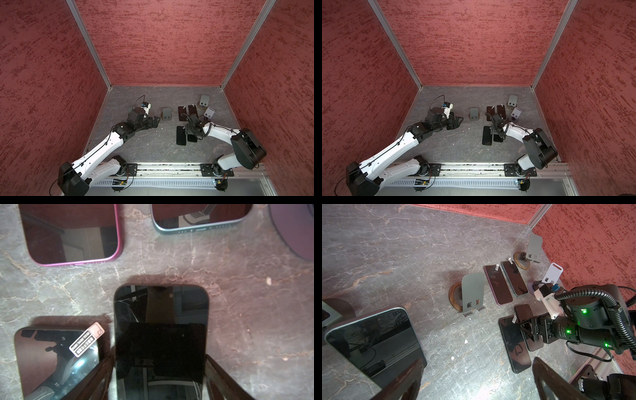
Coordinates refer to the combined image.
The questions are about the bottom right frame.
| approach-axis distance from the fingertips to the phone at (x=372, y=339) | 0.040 metres |
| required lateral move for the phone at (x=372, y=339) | left |
